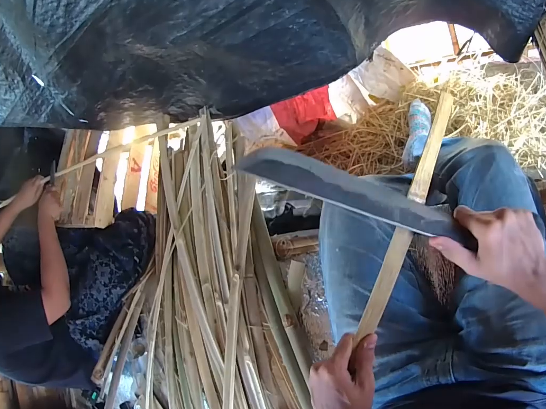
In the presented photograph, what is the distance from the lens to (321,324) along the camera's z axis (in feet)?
2.038

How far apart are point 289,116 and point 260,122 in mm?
99

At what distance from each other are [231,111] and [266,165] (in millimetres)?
655

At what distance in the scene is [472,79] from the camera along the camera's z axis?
0.897 m

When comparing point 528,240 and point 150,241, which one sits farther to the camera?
point 150,241

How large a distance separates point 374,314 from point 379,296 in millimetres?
25

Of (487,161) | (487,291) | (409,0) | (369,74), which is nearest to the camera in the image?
(487,291)

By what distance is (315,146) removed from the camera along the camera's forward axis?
1226mm

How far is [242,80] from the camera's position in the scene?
804 mm

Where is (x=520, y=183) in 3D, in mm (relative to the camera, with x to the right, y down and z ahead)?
(389, -28, 407)

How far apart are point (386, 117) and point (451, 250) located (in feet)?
2.751

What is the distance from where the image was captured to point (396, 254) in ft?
1.155

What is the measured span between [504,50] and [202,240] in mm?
849

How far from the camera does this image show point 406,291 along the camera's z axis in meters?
0.484

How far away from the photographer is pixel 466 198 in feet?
1.586

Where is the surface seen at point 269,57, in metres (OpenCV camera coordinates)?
(-0.020, -0.325, 0.678)

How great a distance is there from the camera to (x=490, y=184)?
43.6cm

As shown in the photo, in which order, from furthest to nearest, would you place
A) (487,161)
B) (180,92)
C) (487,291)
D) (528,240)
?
(180,92), (487,161), (487,291), (528,240)

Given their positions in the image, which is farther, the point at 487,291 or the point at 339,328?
the point at 339,328

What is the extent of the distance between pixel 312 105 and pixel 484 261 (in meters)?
0.760

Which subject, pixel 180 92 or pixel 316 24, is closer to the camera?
pixel 316 24

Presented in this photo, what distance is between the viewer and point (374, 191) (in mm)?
344

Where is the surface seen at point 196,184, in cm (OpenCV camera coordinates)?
(-20.7, -5.0, 85.5)
